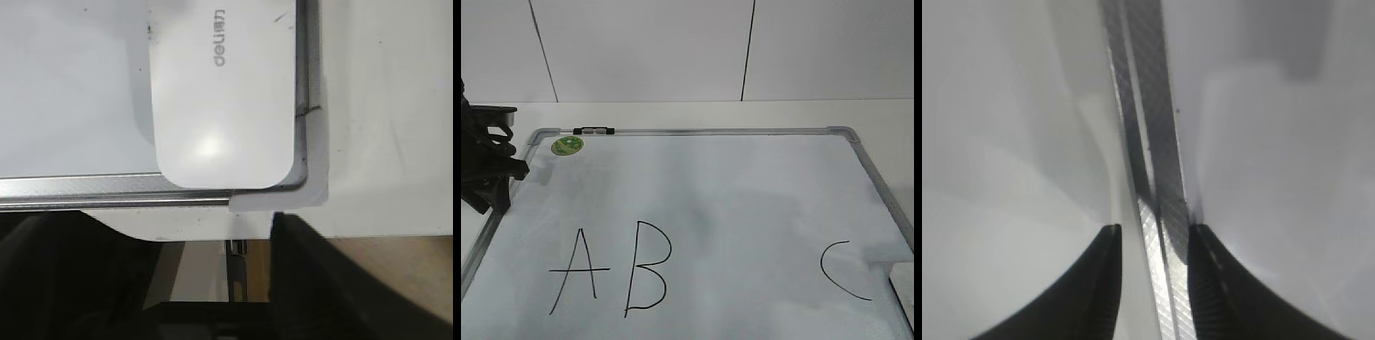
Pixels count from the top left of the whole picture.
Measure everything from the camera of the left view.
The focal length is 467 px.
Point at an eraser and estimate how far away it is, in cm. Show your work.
Location: (224, 79)
Edge pixels: (150, 62), (295, 62)
Span in the image = 295 − 150 = 145 px
Actual span ≈ 6.1 cm
Distance from the camera = focal length × actual span ÷ span in the image = 467 × 6.1 ÷ 145 = 19.6 cm
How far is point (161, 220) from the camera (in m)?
0.259
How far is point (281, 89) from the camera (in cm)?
19.6
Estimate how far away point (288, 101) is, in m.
0.197
